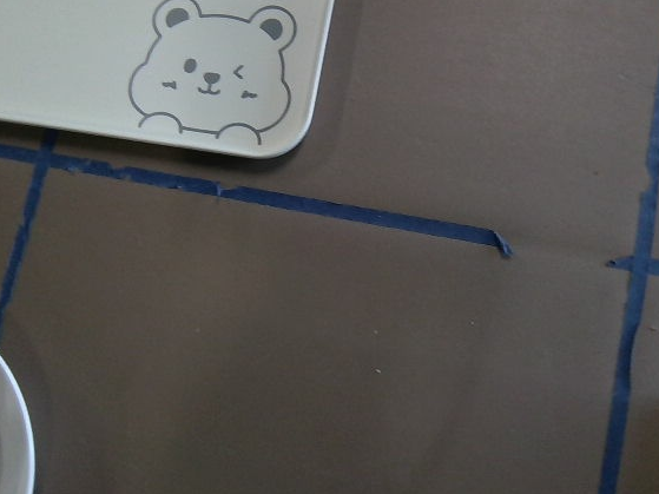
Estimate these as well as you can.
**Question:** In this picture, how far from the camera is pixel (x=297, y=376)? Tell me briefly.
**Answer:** I'd estimate 345 mm.

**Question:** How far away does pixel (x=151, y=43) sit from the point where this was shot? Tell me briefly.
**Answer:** Somewhere near 381 mm.

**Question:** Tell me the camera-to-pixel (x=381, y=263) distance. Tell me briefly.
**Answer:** 349 mm.

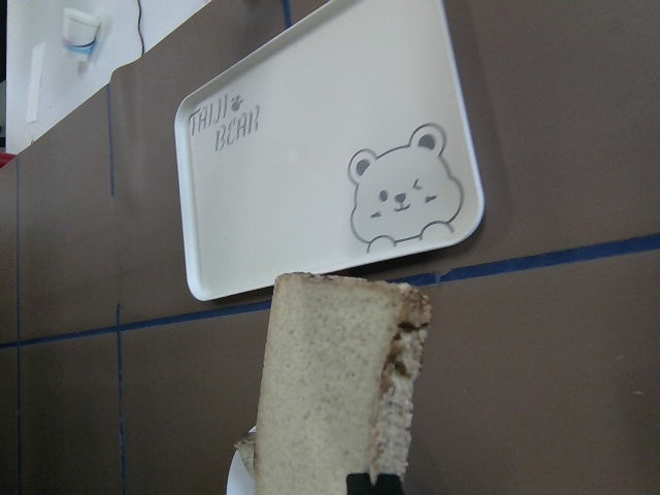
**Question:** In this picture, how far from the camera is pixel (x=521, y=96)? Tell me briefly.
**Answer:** I'd estimate 365 mm.

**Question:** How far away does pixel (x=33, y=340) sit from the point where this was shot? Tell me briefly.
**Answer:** Somewhere near 920 mm.

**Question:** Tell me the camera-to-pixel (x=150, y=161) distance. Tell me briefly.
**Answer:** 696 mm.

